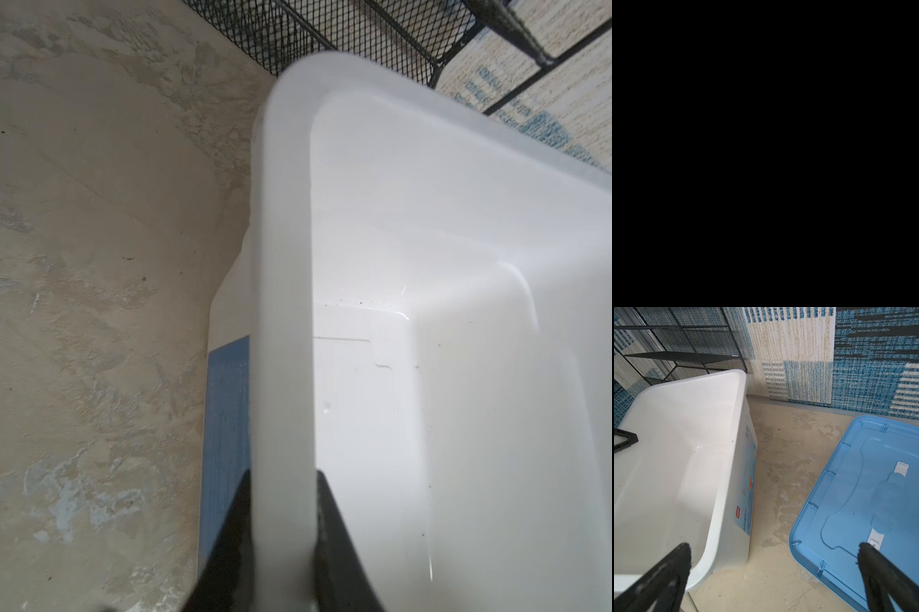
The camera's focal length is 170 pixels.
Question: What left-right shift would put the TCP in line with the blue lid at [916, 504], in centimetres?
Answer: Something like 24.2 cm to the right.

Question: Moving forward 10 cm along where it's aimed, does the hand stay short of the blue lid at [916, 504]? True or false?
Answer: True.

